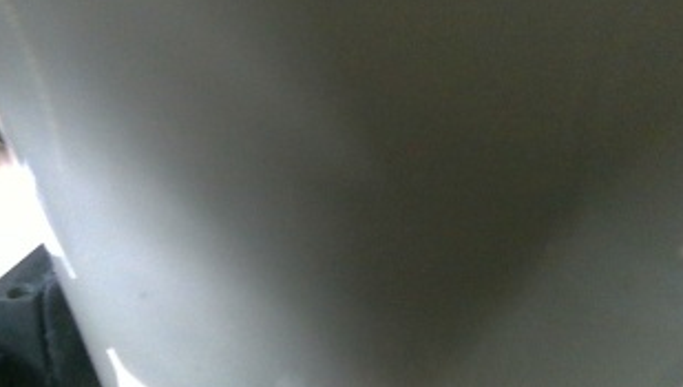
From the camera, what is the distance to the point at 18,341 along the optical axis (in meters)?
0.07

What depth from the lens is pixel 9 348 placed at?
0.07 metres

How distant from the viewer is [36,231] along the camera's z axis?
230 millimetres

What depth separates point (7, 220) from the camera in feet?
0.78
